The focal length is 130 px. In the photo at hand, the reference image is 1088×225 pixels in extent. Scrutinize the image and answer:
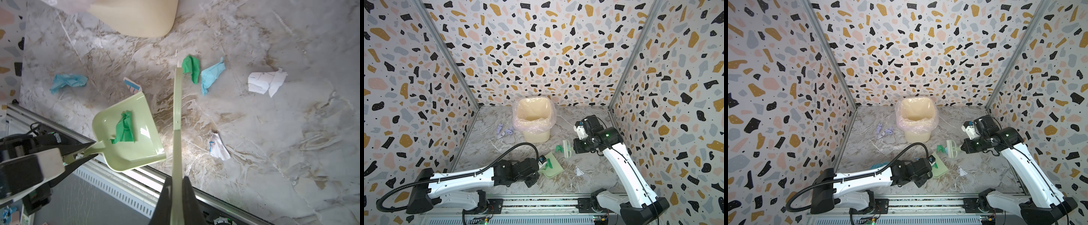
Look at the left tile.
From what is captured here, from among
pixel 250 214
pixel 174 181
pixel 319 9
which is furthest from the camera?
pixel 250 214

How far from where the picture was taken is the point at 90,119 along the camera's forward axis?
1.385ft

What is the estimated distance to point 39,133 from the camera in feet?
1.564

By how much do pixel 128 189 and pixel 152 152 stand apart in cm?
22.7

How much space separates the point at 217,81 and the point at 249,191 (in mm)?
259

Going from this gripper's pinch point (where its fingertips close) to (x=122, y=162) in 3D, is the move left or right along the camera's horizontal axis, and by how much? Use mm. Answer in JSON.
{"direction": "left", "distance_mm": 114}

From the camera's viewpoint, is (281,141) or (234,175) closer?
(281,141)

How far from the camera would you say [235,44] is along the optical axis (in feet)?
0.960

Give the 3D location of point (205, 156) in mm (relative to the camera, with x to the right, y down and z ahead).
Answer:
(72, 108, 326)

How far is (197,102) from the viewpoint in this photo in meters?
0.324

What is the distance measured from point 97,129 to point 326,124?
1.504 ft

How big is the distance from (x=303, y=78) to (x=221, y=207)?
334 mm

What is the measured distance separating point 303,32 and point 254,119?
0.189 metres

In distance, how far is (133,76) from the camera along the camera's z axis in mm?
369

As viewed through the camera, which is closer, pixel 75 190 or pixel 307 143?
pixel 307 143

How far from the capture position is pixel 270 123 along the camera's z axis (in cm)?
28.2

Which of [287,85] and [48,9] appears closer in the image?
[287,85]

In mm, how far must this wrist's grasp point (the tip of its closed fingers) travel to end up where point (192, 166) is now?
261

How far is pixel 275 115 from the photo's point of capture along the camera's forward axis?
279mm

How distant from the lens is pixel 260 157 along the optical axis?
29.1 cm

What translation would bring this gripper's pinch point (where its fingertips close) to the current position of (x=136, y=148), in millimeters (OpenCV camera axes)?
(-84, 20, 166)

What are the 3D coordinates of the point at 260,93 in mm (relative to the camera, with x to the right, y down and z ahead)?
(185, -38, 279)

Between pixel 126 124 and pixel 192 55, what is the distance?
0.723 feet

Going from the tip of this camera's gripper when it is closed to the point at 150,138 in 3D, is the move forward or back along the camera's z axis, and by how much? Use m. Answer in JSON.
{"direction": "forward", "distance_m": 0.159}

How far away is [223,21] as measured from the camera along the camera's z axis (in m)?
0.296

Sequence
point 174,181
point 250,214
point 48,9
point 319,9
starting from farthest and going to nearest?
1. point 48,9
2. point 250,214
3. point 319,9
4. point 174,181

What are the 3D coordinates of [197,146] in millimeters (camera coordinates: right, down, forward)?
(52, 86, 330)
